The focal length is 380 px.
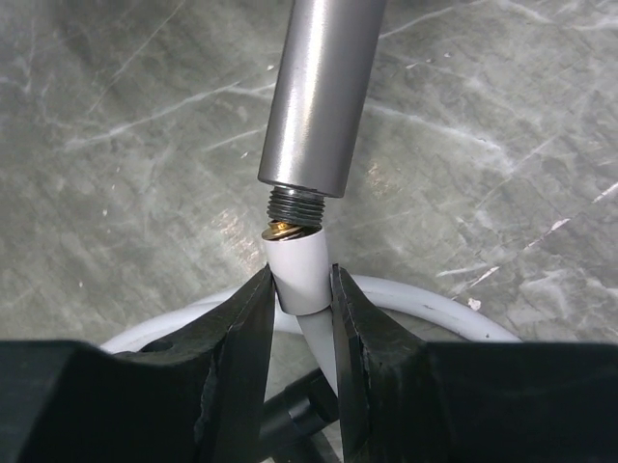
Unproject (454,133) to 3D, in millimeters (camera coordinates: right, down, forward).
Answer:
(70, -49, 193)

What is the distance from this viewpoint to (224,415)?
7.3cm

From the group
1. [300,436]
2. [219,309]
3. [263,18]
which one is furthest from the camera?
[263,18]

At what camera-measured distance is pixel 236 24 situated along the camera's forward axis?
0.696ft

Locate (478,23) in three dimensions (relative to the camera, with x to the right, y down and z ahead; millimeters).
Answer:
(83, -106, 193)

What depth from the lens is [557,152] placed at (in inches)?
7.30

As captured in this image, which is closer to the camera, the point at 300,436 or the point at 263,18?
the point at 300,436

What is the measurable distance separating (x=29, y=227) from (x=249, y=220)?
13.8 cm

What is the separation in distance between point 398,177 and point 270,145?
0.296 feet

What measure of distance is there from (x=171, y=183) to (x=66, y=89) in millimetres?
91

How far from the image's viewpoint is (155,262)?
214 millimetres

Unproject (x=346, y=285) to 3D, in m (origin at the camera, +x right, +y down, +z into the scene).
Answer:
(0.009, 0.018, 0.120)

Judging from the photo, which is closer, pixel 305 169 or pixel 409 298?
pixel 305 169

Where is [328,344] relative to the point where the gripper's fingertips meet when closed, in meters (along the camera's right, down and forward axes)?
(0.010, 0.025, -0.008)

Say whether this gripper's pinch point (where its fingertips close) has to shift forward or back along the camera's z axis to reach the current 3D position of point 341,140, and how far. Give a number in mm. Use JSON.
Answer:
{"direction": "back", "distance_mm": 24}

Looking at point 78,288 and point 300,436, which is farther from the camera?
point 78,288

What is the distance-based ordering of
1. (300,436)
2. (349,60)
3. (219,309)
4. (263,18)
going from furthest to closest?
(263,18) > (300,436) > (349,60) > (219,309)

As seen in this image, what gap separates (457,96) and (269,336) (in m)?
0.15

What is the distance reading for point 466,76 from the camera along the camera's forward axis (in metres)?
0.19

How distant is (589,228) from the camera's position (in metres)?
0.18

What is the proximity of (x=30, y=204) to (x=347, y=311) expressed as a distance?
225 millimetres

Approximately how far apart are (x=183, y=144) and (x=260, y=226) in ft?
0.21

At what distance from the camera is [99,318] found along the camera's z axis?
21.8 cm

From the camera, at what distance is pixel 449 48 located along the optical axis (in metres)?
0.20

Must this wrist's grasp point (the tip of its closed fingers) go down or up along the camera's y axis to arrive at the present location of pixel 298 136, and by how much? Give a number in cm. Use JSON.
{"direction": "up", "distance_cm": 4.8}

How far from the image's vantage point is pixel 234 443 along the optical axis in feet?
0.27

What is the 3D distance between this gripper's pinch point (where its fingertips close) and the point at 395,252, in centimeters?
6.5
